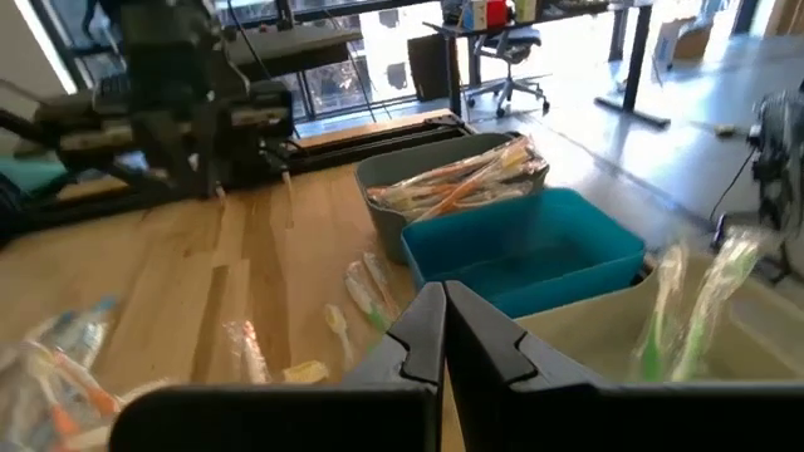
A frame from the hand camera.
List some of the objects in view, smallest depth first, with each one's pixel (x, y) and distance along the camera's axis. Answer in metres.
wrapped toothbrush: [660, 343], 0.253 m
beige plastic bin: [759, 335], 0.257 m
wrapped toothbrush: [743, 247], 0.263 m
yellow plastic piece: [312, 372], 0.332 m
wrapped toothbrush: [258, 373], 0.338 m
wrapped toothbrush: [359, 290], 0.408 m
teal plastic bin: [549, 249], 0.436 m
wrapped toothbrush: [374, 268], 0.440 m
gray plastic bin: [391, 168], 0.512 m
office chair: [513, 47], 3.000 m
cardboard box: [684, 38], 3.626 m

